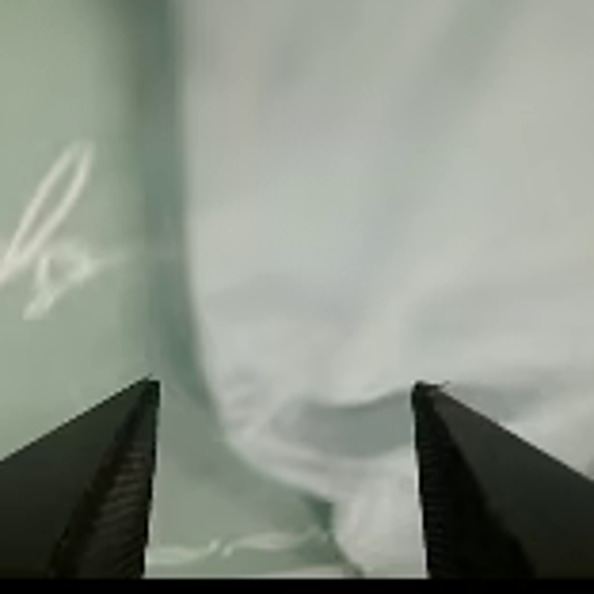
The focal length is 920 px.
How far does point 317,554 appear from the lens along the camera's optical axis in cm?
32.6

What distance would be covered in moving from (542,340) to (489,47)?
0.364ft

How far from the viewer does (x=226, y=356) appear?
24.9 cm

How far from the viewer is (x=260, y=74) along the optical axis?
0.657 ft

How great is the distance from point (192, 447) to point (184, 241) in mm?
74

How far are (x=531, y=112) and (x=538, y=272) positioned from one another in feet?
0.186

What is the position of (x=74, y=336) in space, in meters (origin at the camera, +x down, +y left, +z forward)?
(0.010, 0.055, 0.226)

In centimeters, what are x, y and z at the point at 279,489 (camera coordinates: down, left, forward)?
(6.2, 0.5, 29.5)

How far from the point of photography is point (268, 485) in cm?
29.1

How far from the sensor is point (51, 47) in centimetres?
18.0

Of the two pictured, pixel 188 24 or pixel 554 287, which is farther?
pixel 554 287

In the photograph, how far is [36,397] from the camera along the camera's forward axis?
9.20 inches

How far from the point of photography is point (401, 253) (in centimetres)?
24.9

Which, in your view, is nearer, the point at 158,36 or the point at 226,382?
the point at 158,36

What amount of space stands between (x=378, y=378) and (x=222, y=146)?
10.0 centimetres

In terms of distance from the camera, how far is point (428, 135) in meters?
0.229

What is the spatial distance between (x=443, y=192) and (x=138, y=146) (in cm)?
8.5

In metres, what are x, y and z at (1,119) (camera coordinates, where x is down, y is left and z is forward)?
(-0.036, 0.060, 0.185)

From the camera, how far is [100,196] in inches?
8.06

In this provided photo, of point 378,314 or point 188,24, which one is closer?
point 188,24

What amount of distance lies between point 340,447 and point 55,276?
0.118m
